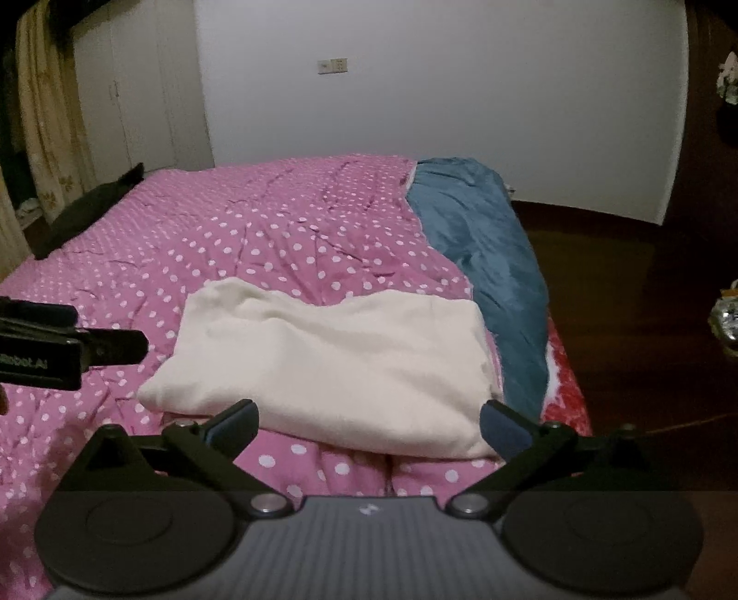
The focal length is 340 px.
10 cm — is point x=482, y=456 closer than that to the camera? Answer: no
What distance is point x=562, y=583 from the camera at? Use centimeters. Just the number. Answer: 3.2
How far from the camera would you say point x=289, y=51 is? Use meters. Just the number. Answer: 1.516
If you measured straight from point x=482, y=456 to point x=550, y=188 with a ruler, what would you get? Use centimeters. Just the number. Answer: 223.0
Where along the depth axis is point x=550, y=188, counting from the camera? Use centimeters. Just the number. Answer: 190.4
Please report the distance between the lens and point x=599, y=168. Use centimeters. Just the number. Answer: 174.2
